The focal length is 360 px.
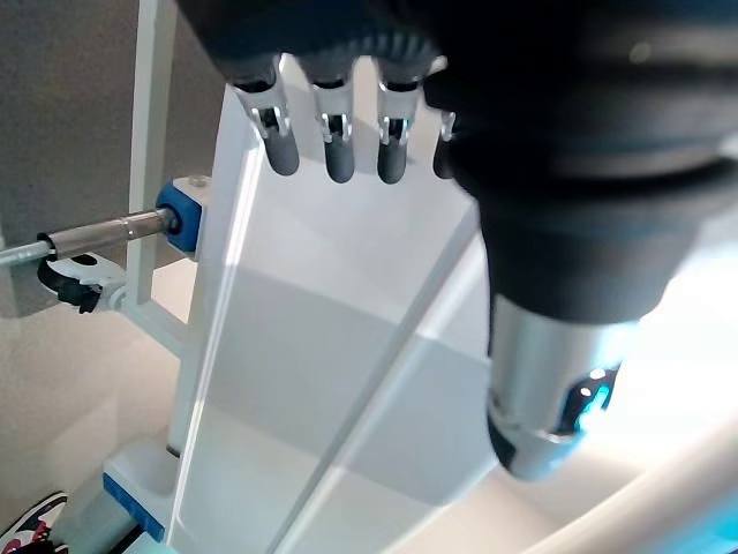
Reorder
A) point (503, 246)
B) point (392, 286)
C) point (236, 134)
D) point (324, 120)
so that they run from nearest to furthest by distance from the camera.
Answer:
point (503, 246)
point (324, 120)
point (392, 286)
point (236, 134)

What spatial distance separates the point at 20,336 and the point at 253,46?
29.46 inches

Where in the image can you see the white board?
(322, 346)

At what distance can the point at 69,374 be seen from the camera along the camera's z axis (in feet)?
2.23

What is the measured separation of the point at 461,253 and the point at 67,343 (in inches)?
30.43

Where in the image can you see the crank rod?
(92, 236)

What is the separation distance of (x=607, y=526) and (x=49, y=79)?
0.71 meters

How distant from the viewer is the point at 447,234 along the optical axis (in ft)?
0.53

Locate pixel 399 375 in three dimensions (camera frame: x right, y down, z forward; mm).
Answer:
(12, 42, 192)

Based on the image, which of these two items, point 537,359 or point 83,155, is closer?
point 537,359

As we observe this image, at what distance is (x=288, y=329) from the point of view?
218mm

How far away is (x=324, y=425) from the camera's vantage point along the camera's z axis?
8.98 inches

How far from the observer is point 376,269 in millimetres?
181

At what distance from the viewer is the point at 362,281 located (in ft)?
0.61

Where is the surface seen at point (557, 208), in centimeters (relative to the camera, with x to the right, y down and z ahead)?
(2.6, -1.3, 5.3)

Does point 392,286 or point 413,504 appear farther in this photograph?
point 413,504

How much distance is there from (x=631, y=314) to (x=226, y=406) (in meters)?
0.27

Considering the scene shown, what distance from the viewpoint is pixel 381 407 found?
204 millimetres

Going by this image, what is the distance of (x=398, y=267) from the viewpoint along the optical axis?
0.574 feet

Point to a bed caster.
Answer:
[75,284]
